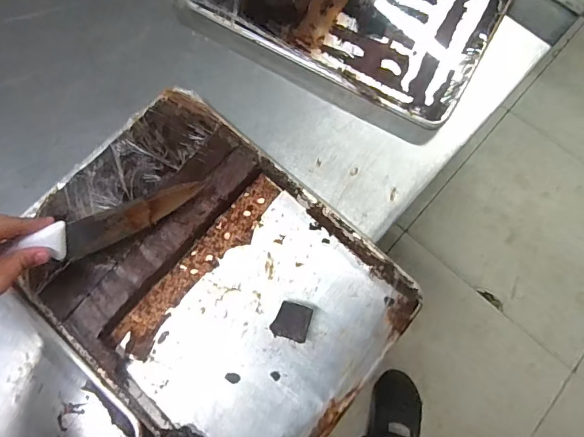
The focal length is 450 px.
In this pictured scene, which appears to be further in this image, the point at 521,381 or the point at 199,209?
the point at 521,381

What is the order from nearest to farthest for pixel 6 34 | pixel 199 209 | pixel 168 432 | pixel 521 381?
pixel 168 432 < pixel 199 209 < pixel 6 34 < pixel 521 381

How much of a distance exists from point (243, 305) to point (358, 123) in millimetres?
303

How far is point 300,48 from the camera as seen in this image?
0.650 meters

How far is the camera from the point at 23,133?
2.028ft

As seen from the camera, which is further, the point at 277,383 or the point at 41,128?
the point at 41,128

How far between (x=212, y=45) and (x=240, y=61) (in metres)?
0.050

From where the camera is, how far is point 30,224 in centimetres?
46.6

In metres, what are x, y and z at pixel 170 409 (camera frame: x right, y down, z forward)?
(-0.143, 0.220, 0.538)

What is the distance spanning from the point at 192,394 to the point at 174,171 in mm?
275

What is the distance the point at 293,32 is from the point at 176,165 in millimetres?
269

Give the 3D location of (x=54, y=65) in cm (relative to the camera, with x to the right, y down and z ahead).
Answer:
(-36.1, -23.3, 64.6)

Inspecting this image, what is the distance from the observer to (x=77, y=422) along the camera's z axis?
529mm

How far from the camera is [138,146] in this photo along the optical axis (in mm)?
590

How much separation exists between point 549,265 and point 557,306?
121 mm

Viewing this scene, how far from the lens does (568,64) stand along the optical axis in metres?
1.591

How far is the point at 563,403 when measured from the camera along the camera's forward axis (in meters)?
1.283

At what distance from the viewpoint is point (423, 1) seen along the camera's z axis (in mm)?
703

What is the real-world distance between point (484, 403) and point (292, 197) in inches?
39.31

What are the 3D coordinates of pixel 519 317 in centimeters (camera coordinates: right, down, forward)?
(65.4, 28.0, 135.5)

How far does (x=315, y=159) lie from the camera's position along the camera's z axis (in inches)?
24.72

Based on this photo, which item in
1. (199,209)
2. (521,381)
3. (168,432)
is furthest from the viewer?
(521,381)

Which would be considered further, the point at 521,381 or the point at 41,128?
the point at 521,381
